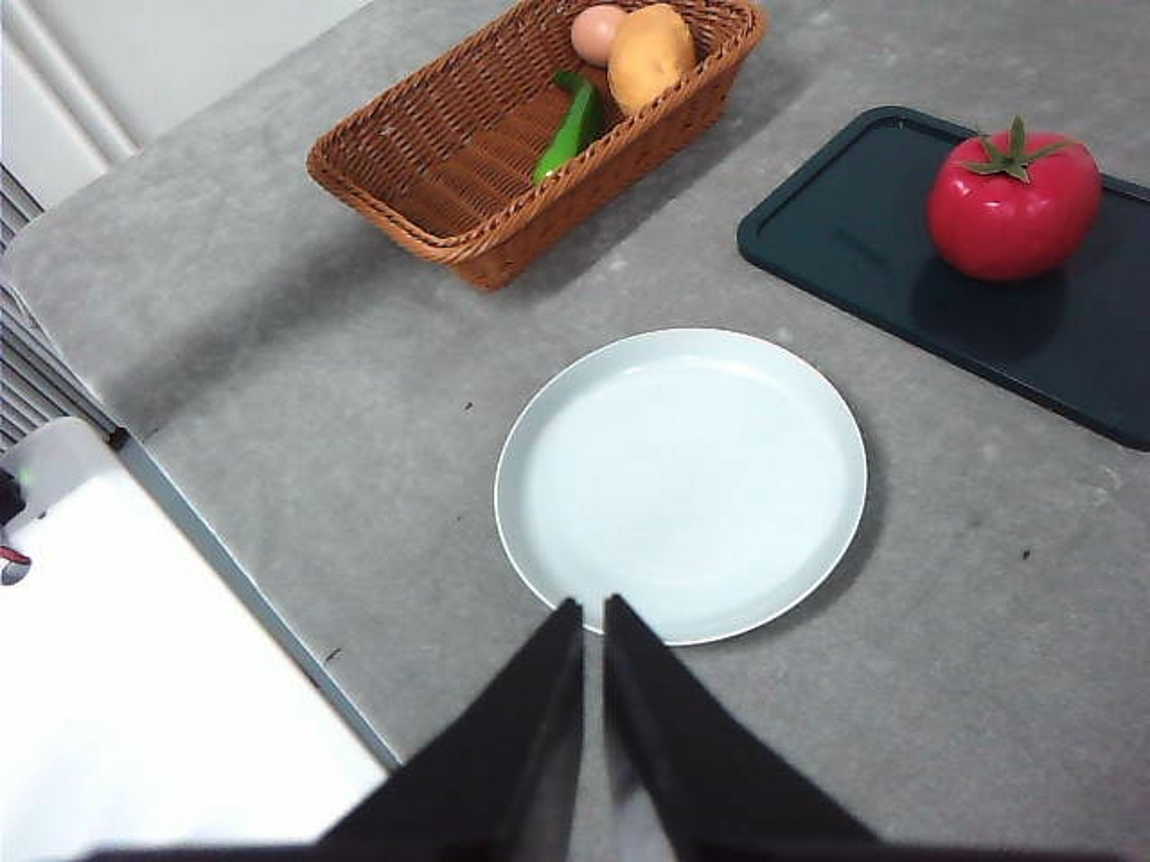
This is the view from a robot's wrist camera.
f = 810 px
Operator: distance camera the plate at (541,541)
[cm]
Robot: 40.9 cm
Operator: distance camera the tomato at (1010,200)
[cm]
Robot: 39.8 cm
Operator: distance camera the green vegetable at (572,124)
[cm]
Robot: 54.5 cm
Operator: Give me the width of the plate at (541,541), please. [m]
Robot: 0.184 m
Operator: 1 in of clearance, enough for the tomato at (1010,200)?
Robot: no
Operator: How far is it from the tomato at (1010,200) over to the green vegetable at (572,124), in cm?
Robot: 27.8 cm
